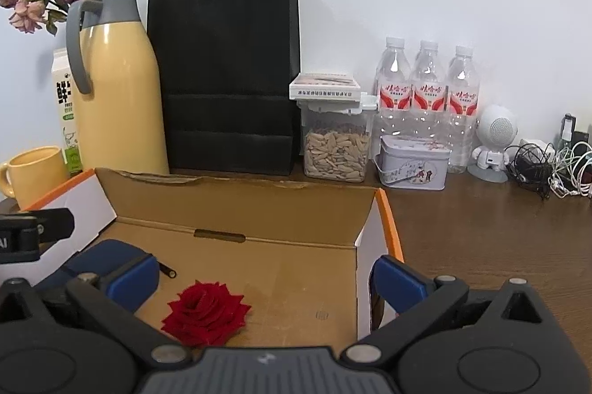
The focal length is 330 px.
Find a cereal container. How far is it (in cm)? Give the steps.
Location: (335, 129)
Edges: (303, 142), (370, 136)
Apparent size = √((370 - 303)² + (142 - 136)²) = 67 px
Actual size ≈ 10.1 cm
Distance = focal length · actual size / apparent size = 330 · 10.1 / 67 = 49.7 cm
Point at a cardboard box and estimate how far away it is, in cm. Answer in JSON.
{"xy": [295, 247], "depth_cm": 33.8}
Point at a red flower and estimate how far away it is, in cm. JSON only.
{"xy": [204, 316], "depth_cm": 21.6}
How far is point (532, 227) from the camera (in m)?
0.346
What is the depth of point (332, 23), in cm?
53.4
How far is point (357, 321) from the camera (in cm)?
23.9
